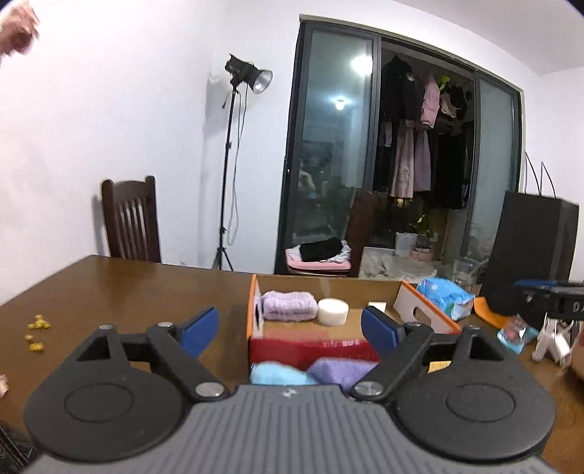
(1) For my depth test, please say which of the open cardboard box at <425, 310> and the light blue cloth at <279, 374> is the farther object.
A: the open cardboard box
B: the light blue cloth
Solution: A
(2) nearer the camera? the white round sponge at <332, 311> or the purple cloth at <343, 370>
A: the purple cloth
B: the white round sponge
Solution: A
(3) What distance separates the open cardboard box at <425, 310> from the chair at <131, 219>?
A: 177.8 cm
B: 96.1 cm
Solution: B
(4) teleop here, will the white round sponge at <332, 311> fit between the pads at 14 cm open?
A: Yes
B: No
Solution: A
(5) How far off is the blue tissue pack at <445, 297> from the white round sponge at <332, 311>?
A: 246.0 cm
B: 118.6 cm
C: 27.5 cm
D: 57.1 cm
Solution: C
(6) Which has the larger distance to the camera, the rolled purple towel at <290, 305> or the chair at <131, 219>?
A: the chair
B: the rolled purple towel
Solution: A
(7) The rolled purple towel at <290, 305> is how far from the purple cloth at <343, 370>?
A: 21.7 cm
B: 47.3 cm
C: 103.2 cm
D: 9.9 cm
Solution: A
